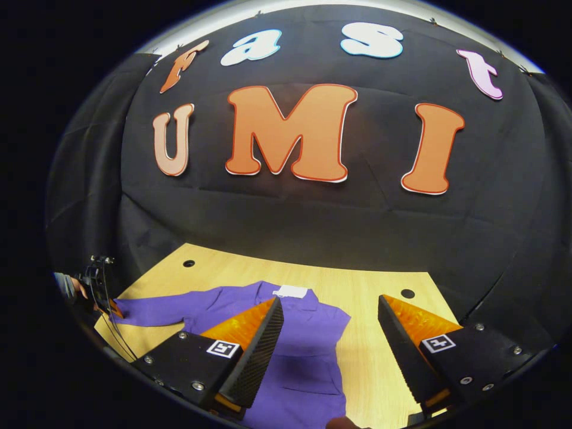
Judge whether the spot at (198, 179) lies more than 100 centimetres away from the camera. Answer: nope
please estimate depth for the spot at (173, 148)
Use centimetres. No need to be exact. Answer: roughly 59 centimetres
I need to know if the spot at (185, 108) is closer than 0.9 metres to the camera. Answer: yep
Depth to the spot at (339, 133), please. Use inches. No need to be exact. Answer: roughly 17 inches
